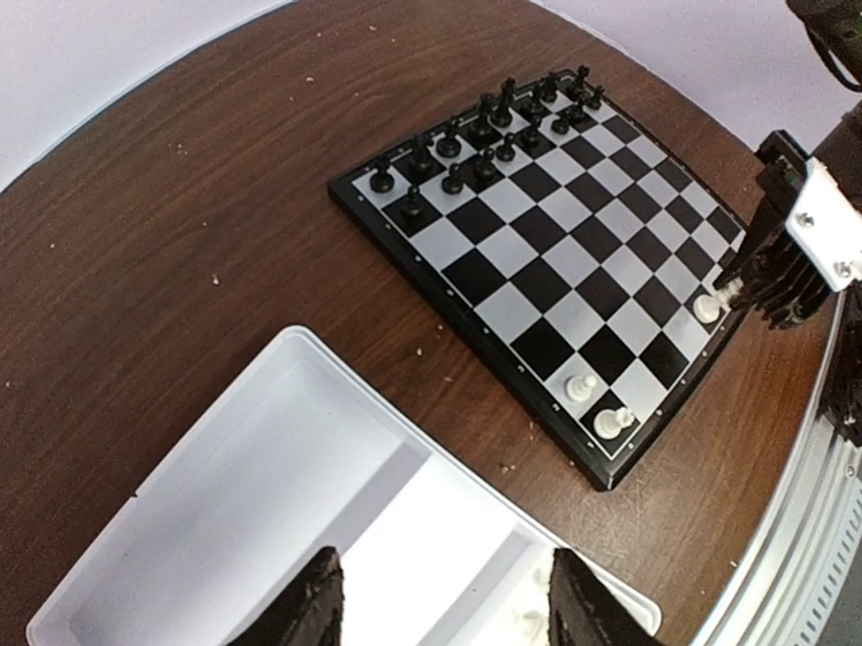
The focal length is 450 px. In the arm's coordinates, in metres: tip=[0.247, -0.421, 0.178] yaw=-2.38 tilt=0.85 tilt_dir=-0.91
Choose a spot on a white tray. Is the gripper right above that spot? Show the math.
White tray: at (202, 512)
Where the gripper would land: (415, 543)
Offset right in the image ≈ -0.128 m
Offset up in the image ≈ 0.008 m
Image right, in the arm's axes = (cos(yaw), sin(yaw)) = (cos(-2.38), sin(-2.38)) = (-0.724, -0.690)
Image up, in the arm's axes = (-sin(yaw), cos(yaw)) = (0.690, -0.724)
Move = offset right × image right + offset up × image up = -0.128 × (-0.724, -0.690) + 0.008 × (0.690, -0.724) = (0.098, 0.083) m
New position = tip + move = (0.247, -0.421) + (0.098, 0.083) = (0.345, -0.338) m
Distance to move = √(0.098² + 0.083²) = 0.128 m
Lined up (within 0.02 m)? 0.128 ≥ 0.02, so no
